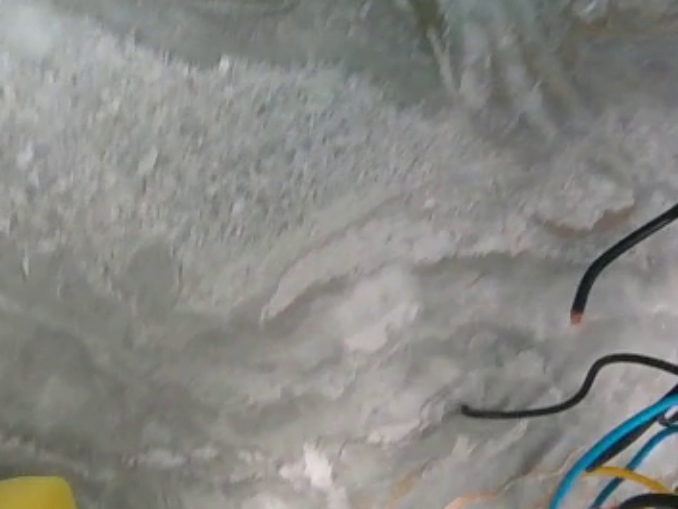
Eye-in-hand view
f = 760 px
Estimate how far from the lens the surface at (327,481) is. I need it in m. No need to be exact. Leave out the unit.
0.16
the depth at the surface at (162,490)? I need it in m. No need to be exact. Leave out the unit.
0.14
How much deeper does the surface at (561,233) sit in the image than the surface at (135,308)? I need it in m. No need to be exact. Leave out the unit.
0.05
I want to know how far the surface at (83,388) is from the camera. I need it in m. No need to be exact. Leave out the unit.
0.14
Which has the larger distance to the camera, the surface at (582,398) or the surface at (250,302)?
surface at (582,398)
dist the surface at (582,398) to the surface at (327,481)? I need it in m. No need to be exact. Leave out the unit.
0.07
What's the spatial distance between the surface at (83,388) and the surface at (135,308)? I need it in m. No need to be exact. Leave out the unit.
0.02
